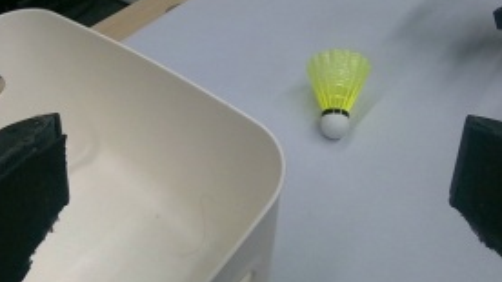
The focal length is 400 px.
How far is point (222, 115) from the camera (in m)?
0.217
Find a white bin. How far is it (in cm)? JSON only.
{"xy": [155, 251], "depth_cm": 30.6}
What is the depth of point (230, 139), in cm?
22.5
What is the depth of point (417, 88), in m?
0.434
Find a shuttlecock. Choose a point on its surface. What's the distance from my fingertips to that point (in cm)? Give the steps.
Where the fingertips would meet: pixel (257, 128), depth ≈ 11.4 cm
Shuttlecock: pixel (337, 66), depth ≈ 38.7 cm
Forward = object depth - fingertip depth = 38.7 - 11.4 = 27.3 cm
Right of the fingertips ≈ 10.2 cm
Down from the fingertips ≈ -4.3 cm
Straight-line distance = sqrt(forward^2 + right^2 + down^2) = sqrt(27.3^2 + 10.2^2 + (-4.3)^2) = 29.5 cm
